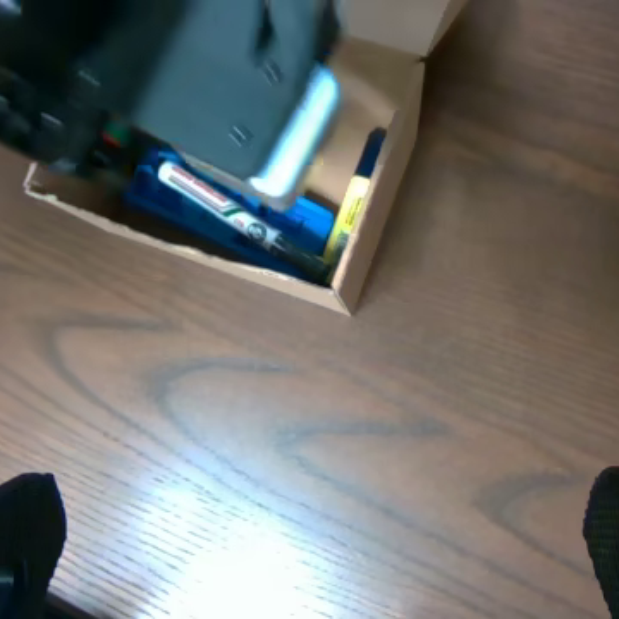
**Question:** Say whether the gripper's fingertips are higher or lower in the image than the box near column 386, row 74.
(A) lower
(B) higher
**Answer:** (A) lower

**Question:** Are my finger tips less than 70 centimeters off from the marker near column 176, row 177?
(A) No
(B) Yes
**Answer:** (B) Yes

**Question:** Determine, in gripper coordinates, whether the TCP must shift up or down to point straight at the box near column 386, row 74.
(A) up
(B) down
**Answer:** (A) up

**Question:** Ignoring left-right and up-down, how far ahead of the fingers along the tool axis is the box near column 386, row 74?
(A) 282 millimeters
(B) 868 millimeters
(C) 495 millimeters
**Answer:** (A) 282 millimeters

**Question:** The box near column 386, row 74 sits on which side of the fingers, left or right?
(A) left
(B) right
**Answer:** (B) right

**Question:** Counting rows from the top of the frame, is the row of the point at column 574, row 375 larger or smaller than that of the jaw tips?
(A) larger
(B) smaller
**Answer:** (B) smaller

